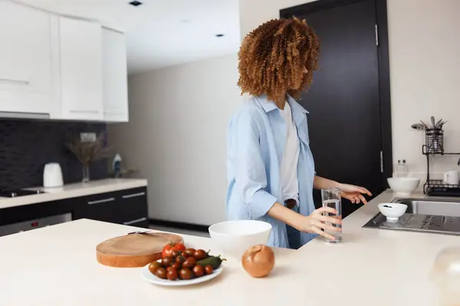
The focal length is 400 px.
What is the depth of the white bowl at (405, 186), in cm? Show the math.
Endpoints: (387, 181), (419, 181)
Actual size ~ 17.4 cm
Size in pixels = 419 - 387 = 32 px
Distance = focal length * actual size / size in pixels = 400 * 17.4 / 32 = 217.5 cm
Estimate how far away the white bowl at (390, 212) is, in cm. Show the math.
Endpoints: (378, 207), (407, 207)
Actual size ~ 11.3 cm
Size in pixels = 407 - 378 = 29 px
Distance = focal length * actual size / size in pixels = 400 * 11.3 / 29 = 155.9 cm
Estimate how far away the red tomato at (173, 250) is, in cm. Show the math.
Endpoints: (161, 254), (185, 245)
Actual size ~ 6.8 cm
Size in pixels = sqrt((185 - 161)**2 + (254 - 245)**2) = 26 px
Distance = focal length * actual size / size in pixels = 400 * 6.8 / 26 = 104.6 cm
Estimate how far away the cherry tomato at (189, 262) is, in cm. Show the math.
Endpoints: (182, 263), (195, 263)
Actual size ~ 3.2 cm
Size in pixels = 195 - 182 = 13 px
Distance = focal length * actual size / size in pixels = 400 * 3.2 / 13 = 98.5 cm
